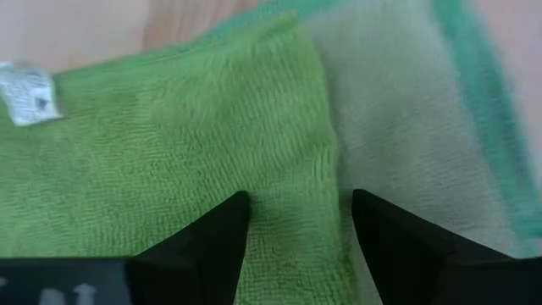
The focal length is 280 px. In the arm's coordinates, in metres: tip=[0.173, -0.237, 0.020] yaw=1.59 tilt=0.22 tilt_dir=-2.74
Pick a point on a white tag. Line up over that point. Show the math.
White tag: pixel (27, 85)
Where the gripper would land: (298, 203)
Gap right in the image ≈ -0.133 m
Gap up in the image ≈ 0.051 m
Image right, in the arm's axes = (cos(yaw), sin(yaw)) = (cos(1.59), sin(1.59)) = (-0.019, 1.000)
Image up, in the arm's axes = (-sin(yaw), cos(yaw)) = (-1.000, -0.019)
Move = gap right · image right + gap up · image up = -0.133 · (-0.019, 1.000) + 0.051 · (-1.000, -0.019) = (-0.048, -0.134) m
New position = tip + move = (0.173, -0.237) + (-0.048, -0.134) = (0.125, -0.371) m
Length of the move = √((-0.048)² + (-0.134)²) = 0.142 m
Lined up already (within 0.02 m)? 0.142 ≥ 0.02, so no
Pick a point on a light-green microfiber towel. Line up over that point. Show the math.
Light-green microfiber towel: pixel (195, 124)
Where the gripper would land: (298, 203)
Gap right in the image ≈ -0.044 m
Gap up in the image ≈ 0.031 m
Image right, in the arm's axes = (cos(yaw), sin(yaw)) = (cos(1.59), sin(1.59)) = (-0.019, 1.000)
Image up, in the arm's axes = (-sin(yaw), cos(yaw)) = (-1.000, -0.019)
Move = gap right · image right + gap up · image up = -0.044 · (-0.019, 1.000) + 0.031 · (-1.000, -0.019) = (-0.030, -0.045) m
New position = tip + move = (0.173, -0.237) + (-0.030, -0.045) = (0.143, -0.282) m
Length of the move = √((-0.030)² + (-0.045)²) = 0.054 m
Lined up already (within 0.02 m)? 0.054 ≥ 0.02, so no
